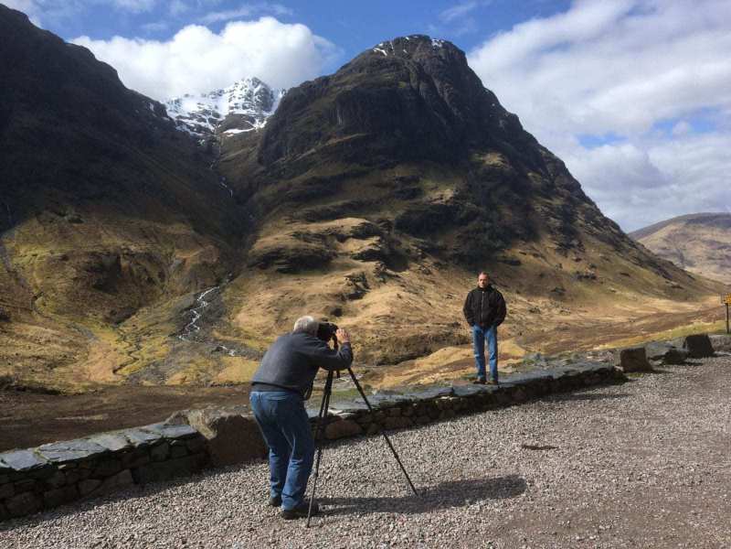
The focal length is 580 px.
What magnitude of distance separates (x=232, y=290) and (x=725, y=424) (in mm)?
72906

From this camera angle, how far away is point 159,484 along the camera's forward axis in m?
9.07

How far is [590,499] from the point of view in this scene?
754 centimetres

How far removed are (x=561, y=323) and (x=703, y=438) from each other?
231 feet

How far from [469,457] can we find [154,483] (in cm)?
517

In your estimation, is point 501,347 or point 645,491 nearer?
point 645,491

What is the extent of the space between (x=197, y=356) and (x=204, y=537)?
48548 mm

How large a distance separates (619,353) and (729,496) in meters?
14.7

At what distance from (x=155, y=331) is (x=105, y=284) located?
1555cm

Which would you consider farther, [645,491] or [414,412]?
[414,412]

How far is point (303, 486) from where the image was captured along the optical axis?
292 inches

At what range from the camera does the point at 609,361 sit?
834 inches

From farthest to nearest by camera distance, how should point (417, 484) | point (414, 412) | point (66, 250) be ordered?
point (66, 250)
point (414, 412)
point (417, 484)

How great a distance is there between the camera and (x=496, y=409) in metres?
13.9

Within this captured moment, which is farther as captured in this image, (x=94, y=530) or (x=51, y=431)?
(x=51, y=431)

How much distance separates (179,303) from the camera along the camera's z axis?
75.3 metres

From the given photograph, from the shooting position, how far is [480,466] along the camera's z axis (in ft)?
30.7

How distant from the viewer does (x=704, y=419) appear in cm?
1216

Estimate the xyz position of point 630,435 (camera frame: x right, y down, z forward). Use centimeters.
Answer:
(500, 305, 1089)

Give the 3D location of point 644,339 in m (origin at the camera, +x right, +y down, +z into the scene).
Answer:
(18.66, 4.31, 38.53)

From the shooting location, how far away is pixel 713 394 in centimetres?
1506

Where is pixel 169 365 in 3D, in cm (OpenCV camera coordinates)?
(-1751, 812, 5150)

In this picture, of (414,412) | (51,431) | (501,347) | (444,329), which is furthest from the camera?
(444,329)
